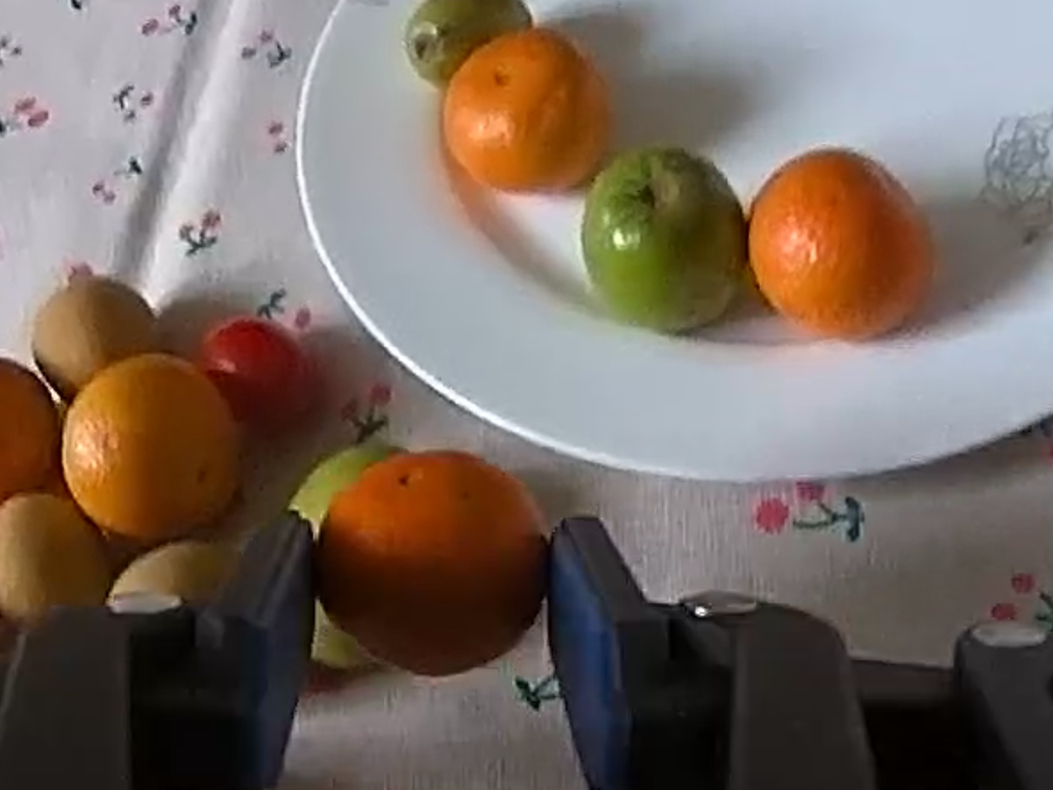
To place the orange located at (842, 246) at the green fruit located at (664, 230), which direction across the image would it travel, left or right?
left
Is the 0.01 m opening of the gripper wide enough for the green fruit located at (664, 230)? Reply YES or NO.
NO
